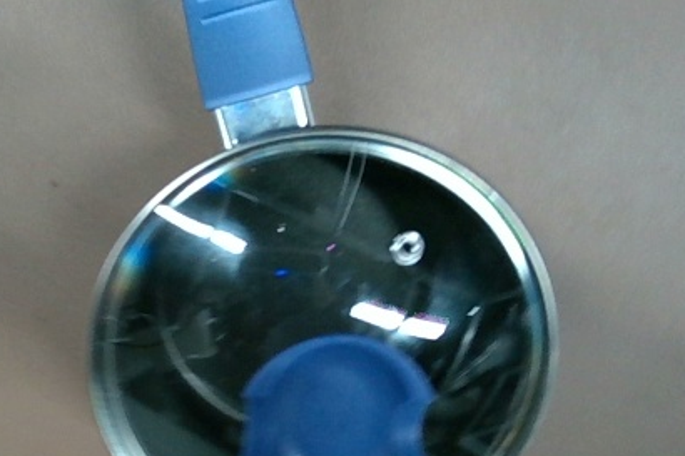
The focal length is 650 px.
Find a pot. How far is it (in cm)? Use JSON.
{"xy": [324, 341], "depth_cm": 19.8}
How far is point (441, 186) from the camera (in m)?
0.22
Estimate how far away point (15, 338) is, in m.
0.32
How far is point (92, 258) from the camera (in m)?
0.31
